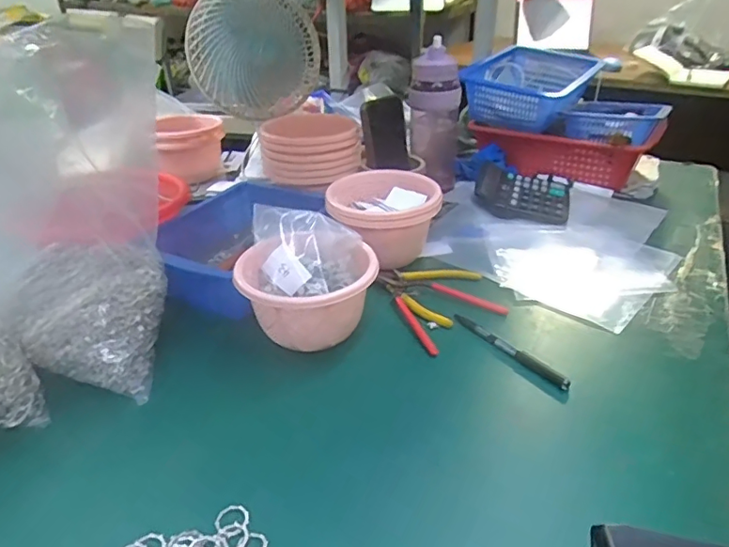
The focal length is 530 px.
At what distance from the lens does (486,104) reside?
94.0cm

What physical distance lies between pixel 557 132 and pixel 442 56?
0.288 m

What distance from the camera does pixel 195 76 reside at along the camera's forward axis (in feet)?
2.881

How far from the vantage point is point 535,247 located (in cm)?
74.8

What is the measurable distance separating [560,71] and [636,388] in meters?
0.776

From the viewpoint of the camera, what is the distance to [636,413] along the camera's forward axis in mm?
498

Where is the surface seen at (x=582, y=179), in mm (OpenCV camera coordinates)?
(403, -174, 975)

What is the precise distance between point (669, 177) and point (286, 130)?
70.8 centimetres

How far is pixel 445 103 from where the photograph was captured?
2.717ft

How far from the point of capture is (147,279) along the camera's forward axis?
0.567m

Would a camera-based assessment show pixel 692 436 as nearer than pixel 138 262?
Yes

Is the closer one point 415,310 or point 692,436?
point 692,436

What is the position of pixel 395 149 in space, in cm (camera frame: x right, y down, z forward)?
(4.9, -19.1, 81.8)

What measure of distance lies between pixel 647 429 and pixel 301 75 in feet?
2.562

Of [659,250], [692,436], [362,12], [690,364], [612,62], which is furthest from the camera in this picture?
[362,12]

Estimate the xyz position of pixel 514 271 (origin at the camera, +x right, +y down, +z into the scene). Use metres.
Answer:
(0.197, -0.003, 0.695)

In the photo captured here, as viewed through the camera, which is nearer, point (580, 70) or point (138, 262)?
point (138, 262)

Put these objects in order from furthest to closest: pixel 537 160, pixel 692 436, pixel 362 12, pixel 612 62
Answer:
1. pixel 362 12
2. pixel 612 62
3. pixel 537 160
4. pixel 692 436

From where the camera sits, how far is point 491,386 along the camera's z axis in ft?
1.756

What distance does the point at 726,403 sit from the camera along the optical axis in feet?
1.666

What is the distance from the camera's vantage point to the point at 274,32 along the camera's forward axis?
863 mm

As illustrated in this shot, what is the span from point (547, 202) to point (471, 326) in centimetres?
33.9

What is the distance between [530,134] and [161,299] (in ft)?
2.263
